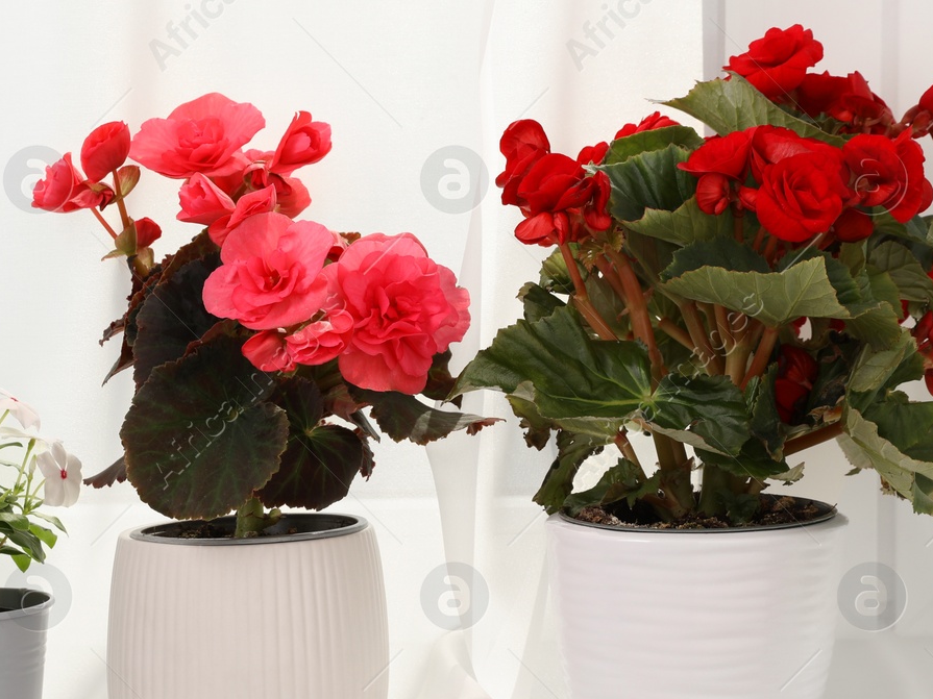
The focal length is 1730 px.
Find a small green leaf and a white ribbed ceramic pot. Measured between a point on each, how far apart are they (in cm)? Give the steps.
Small green leaf: pixel (563, 369), depth ≈ 76.5 cm
White ribbed ceramic pot: pixel (693, 635), depth ≈ 74.5 cm
Difference across the image ≈ 12.6 cm
Depth difference = 76.5 − 74.5 = 2.0 cm
Total distance = √(difference across the image² + depth difference²) = √(12.6² + 2.0²) = 12.8 cm
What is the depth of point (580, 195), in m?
0.742
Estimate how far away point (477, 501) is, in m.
0.906
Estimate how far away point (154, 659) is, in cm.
80.4
